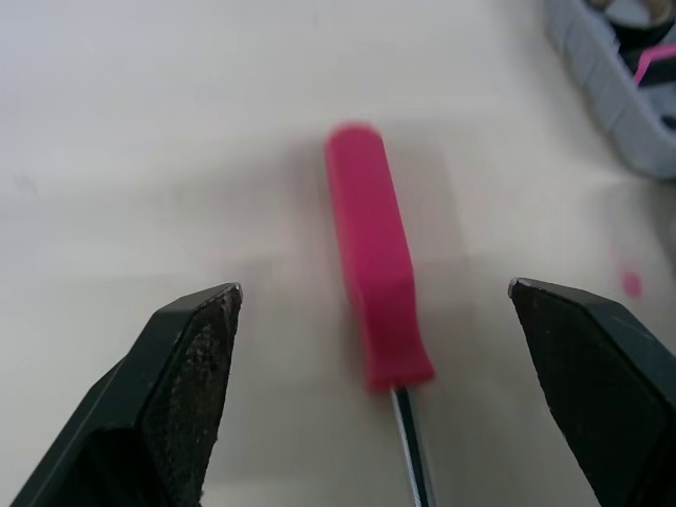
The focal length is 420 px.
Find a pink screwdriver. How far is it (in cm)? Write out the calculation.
Location: (370, 227)
Opposite edges: (359, 322), (415, 310)
Span in the image = sqrt((415 - 359)^2 + (322 - 310)^2) = 57 px
Actual span ≈ 1.5 cm
Depth = focal length * actual span / span in the image = 420 * 1.5 / 57 = 11.1 cm
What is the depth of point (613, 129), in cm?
14.3
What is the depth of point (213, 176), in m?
0.138
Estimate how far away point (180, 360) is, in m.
0.065
